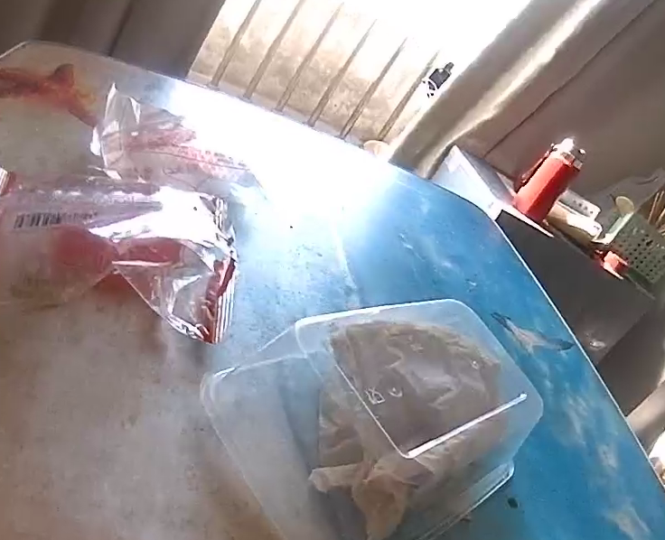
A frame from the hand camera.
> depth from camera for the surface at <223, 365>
It's 24.8 centimetres away.
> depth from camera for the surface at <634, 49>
It's 113.6 centimetres away.
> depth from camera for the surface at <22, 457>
It's 16.4 centimetres away.
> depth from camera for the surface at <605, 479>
It's 31.9 centimetres away.
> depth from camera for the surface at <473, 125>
It's 130.6 centimetres away.
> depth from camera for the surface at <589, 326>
It's 126.1 centimetres away.
